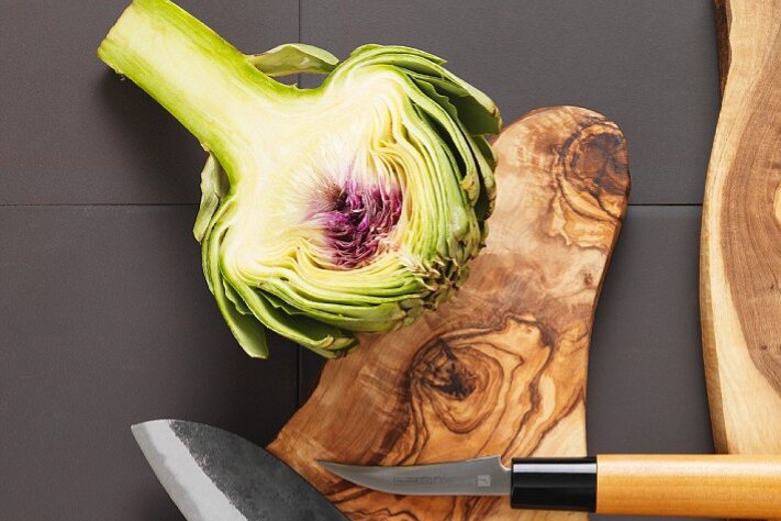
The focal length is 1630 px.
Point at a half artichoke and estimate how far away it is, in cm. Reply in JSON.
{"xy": [319, 175], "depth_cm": 55.8}
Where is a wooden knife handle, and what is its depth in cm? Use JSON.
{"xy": [674, 485], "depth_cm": 55.6}
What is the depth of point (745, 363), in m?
0.588
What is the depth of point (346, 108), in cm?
55.8
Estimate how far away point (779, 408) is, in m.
0.583
